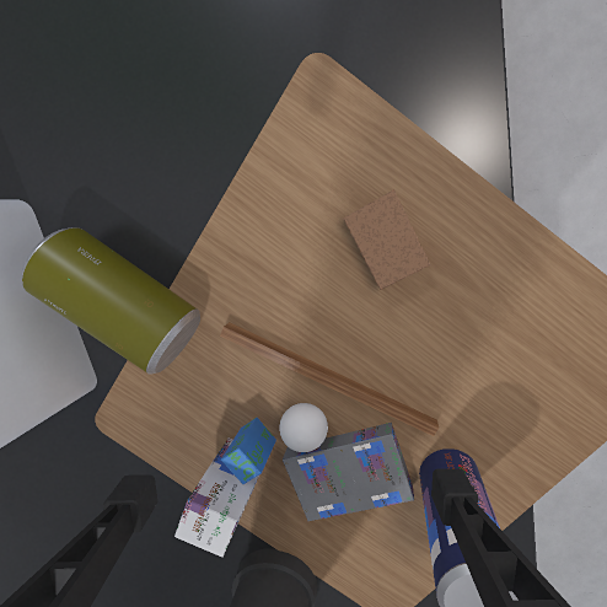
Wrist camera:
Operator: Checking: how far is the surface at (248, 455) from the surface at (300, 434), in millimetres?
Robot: approximately 48 millimeters
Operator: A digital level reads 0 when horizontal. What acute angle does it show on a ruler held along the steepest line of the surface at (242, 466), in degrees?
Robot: approximately 1°
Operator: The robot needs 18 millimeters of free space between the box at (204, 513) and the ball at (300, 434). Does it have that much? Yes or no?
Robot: yes
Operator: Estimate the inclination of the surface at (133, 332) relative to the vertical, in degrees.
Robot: approximately 80°
